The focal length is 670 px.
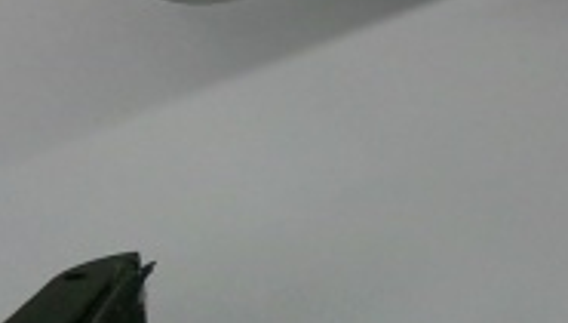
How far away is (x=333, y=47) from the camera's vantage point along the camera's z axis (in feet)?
0.809

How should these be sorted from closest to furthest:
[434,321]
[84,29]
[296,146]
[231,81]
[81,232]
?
[434,321] → [81,232] → [296,146] → [231,81] → [84,29]

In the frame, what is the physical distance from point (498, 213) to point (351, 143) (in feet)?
0.164

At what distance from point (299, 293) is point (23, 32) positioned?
0.496 ft

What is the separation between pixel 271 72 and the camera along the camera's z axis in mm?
234

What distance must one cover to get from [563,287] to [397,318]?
4.5 centimetres

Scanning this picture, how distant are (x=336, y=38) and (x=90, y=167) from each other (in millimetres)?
103

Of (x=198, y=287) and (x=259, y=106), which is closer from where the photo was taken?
(x=198, y=287)

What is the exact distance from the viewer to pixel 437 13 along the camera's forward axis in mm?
267

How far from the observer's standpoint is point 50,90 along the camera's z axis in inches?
8.86

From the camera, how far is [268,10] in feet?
0.870

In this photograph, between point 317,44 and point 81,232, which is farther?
point 317,44

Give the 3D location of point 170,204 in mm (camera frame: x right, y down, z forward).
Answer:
(-31, 12, 186)

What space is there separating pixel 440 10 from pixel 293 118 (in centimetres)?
9.2

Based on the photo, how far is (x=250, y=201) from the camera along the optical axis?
187 mm

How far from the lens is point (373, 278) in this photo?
166mm

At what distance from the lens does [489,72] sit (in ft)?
0.775

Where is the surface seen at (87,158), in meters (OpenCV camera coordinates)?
(-0.056, 0.000, 0.200)

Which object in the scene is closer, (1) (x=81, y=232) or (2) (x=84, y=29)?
(1) (x=81, y=232)

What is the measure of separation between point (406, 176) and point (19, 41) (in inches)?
5.68

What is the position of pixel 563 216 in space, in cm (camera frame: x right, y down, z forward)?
(8.0, 1.5, 18.3)

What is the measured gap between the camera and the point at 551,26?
0.261m

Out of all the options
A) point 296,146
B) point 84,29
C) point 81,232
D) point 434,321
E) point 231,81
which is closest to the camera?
point 434,321
